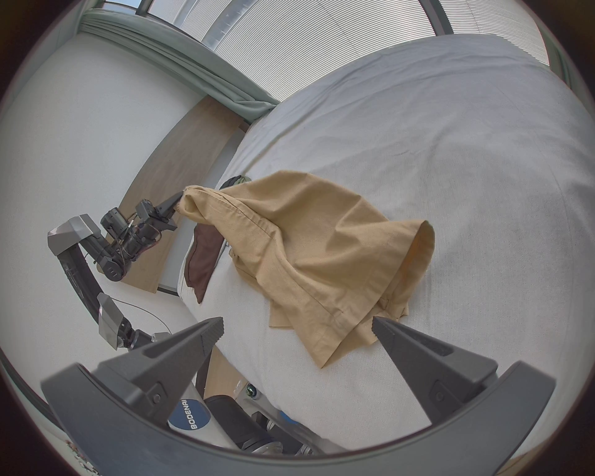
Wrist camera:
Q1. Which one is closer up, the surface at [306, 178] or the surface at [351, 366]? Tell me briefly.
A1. Looks like the surface at [351, 366].

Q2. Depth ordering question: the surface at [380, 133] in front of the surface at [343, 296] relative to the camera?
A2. nope

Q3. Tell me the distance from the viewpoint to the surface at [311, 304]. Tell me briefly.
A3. Approximately 178 mm.

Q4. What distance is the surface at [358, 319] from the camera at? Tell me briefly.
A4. Around 151 mm.

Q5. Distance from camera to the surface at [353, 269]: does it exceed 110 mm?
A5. yep

